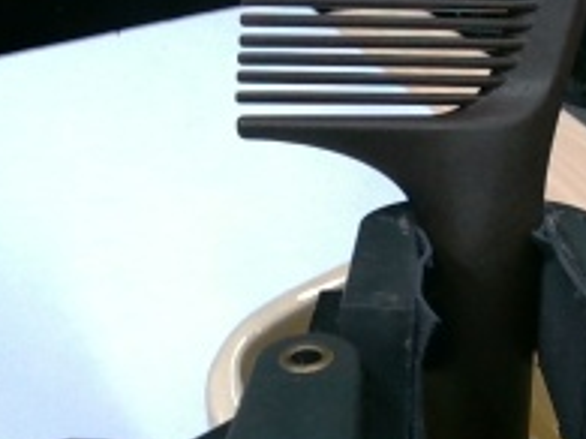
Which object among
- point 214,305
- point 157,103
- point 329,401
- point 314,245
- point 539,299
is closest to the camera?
point 329,401

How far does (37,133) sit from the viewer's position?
1.136ft

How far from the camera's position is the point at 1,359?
0.828ft

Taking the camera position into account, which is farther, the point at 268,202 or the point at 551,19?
the point at 268,202

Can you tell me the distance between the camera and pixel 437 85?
0.081 metres

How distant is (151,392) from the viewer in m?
0.239

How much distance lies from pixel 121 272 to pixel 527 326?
21.7cm

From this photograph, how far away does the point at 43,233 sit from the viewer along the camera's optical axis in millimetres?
297

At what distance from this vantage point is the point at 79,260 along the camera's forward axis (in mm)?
285

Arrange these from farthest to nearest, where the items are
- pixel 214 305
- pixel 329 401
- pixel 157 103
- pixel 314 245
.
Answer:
pixel 157 103
pixel 314 245
pixel 214 305
pixel 329 401

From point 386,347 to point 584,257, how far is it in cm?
2.9

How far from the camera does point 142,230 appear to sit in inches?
11.68

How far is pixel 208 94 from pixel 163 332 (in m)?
0.158

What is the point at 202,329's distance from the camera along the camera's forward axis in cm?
25.8

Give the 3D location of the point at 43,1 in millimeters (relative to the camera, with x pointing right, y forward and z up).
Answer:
(-148, 434, 133)

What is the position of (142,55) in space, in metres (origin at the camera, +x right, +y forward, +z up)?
(-0.084, 0.399, 0.094)

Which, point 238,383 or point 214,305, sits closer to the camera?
point 238,383

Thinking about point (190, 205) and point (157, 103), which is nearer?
point (190, 205)

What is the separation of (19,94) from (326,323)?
1.069 ft

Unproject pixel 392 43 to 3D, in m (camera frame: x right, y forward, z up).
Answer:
(0.013, 0.082, 0.022)

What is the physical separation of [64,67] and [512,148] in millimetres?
352

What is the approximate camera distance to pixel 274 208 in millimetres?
305

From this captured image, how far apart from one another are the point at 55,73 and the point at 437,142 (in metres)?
0.342
